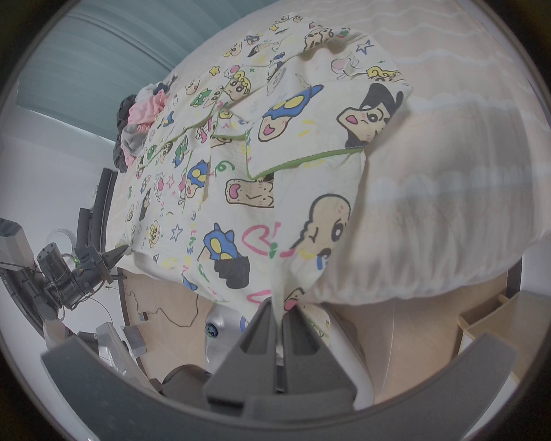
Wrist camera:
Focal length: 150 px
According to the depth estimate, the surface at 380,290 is 91 mm from the camera.
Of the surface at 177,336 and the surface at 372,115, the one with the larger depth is the surface at 177,336.
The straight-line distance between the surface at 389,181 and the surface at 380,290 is 79 mm.
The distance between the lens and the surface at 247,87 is 156 mm.
